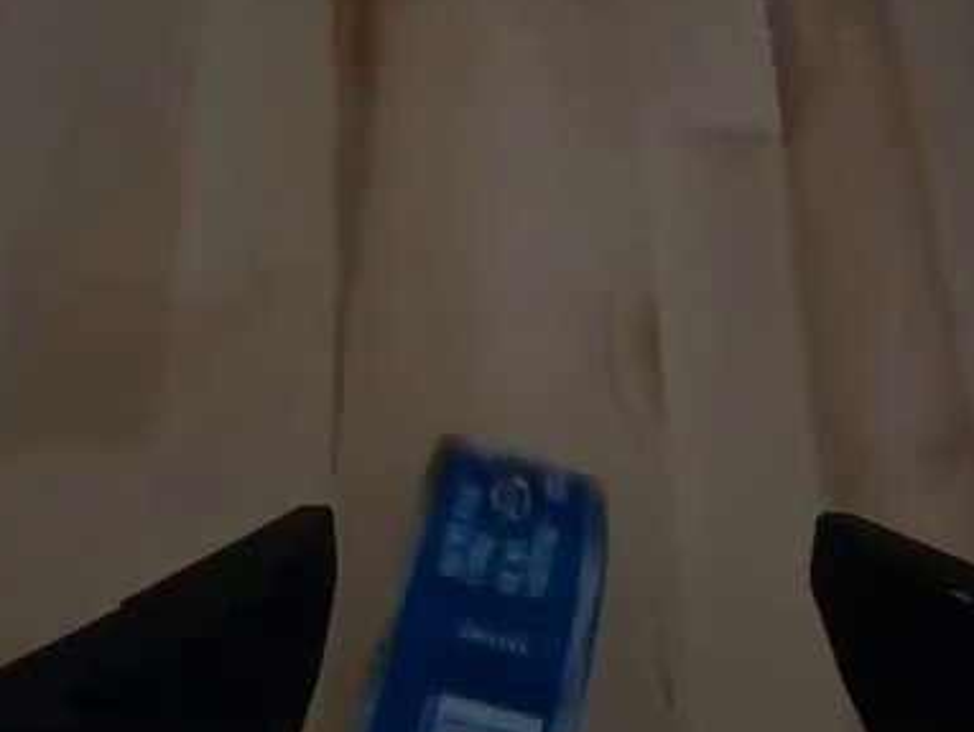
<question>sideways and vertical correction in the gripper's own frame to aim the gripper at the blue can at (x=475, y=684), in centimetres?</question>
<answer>You'd move 1.6 cm left and 3.1 cm down.</answer>
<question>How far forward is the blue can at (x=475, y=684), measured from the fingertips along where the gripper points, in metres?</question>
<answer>Estimated 0.012 m.</answer>
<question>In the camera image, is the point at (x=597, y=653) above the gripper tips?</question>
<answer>No.</answer>
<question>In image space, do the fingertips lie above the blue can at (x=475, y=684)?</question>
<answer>Yes.</answer>
